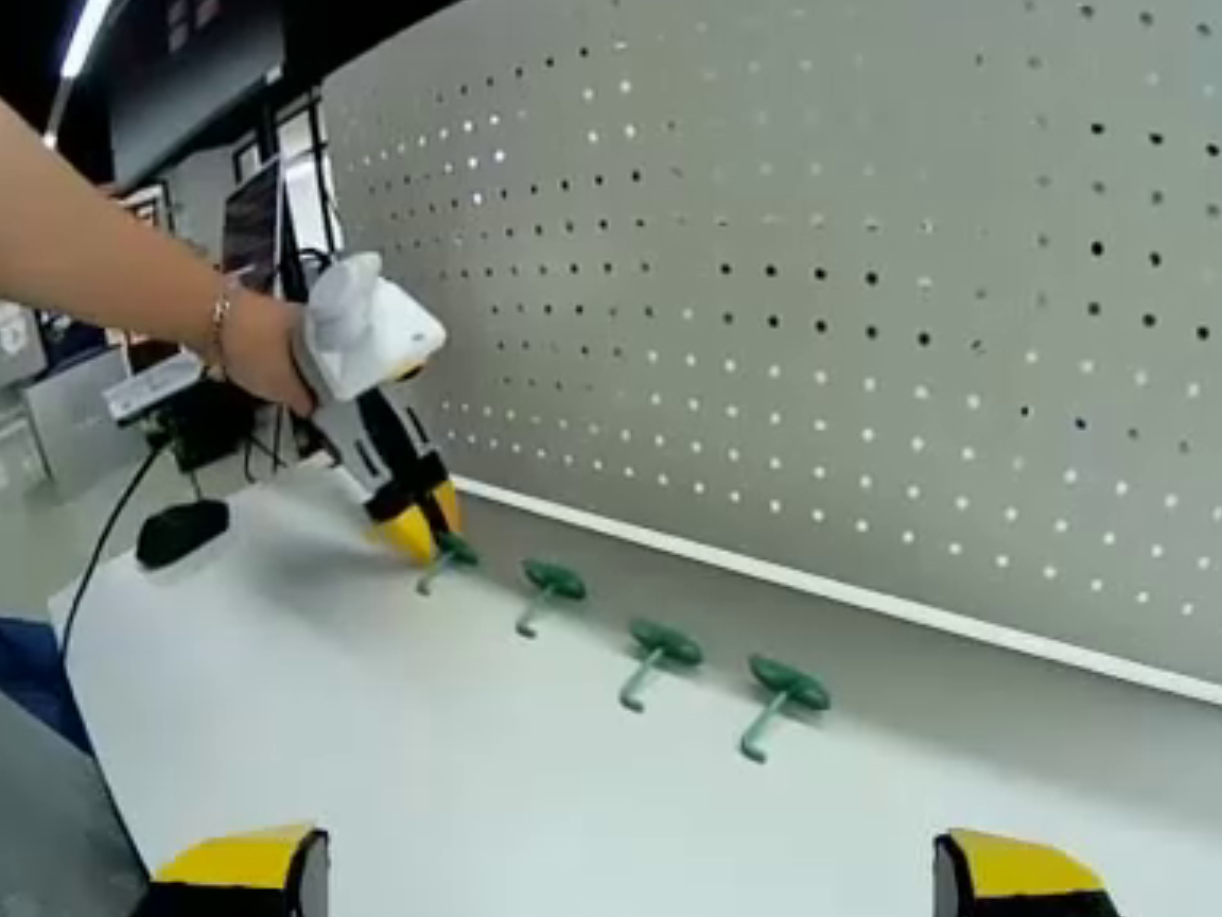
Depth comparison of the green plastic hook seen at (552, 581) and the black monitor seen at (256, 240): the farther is the black monitor.
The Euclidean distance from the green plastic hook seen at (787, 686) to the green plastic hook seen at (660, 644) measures 3 inches.
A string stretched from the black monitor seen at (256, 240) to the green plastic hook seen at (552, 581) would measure 30 inches.
